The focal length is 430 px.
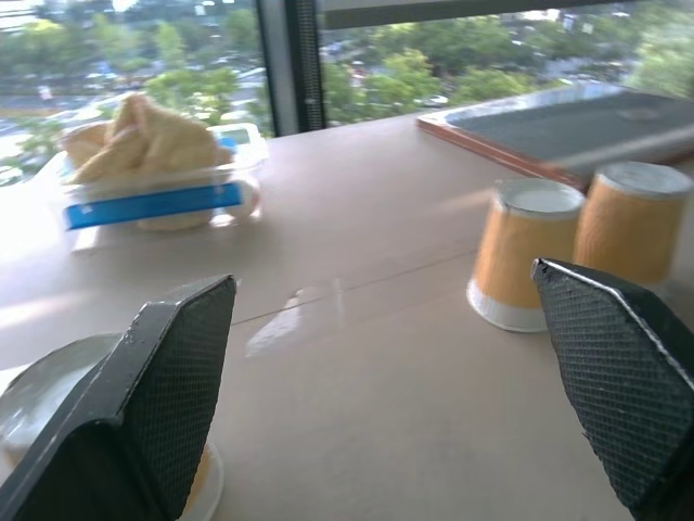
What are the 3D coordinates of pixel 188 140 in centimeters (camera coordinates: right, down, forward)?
(-14.2, -10.8, 38.2)

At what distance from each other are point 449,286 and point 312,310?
0.349 ft

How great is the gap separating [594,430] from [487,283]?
22.4cm

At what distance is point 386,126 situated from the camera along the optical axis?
0.67 meters

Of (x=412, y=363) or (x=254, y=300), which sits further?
(x=254, y=300)

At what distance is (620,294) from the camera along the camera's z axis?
0.233ft

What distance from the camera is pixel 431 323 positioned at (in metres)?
0.30

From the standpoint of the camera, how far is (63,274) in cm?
36.3

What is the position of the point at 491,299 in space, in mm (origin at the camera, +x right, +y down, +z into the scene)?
(99, 26, 294)

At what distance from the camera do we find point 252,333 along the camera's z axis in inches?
11.65

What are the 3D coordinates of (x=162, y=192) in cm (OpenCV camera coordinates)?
(-16.4, -6.1, 37.9)

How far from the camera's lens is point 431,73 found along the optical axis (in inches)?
41.02

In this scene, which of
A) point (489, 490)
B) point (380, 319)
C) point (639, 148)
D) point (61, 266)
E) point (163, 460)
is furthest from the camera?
point (639, 148)

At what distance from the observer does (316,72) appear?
2.743ft

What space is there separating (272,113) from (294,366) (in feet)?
3.06

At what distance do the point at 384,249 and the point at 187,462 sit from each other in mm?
316

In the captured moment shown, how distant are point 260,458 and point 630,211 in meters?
0.27

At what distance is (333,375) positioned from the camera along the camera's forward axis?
0.863 feet

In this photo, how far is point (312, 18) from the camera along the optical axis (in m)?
0.78

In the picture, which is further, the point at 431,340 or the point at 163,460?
the point at 431,340

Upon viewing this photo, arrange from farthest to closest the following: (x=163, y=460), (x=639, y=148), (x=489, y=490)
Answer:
(x=639, y=148) > (x=489, y=490) > (x=163, y=460)

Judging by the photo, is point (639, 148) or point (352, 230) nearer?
point (352, 230)

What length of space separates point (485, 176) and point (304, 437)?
1.243 feet
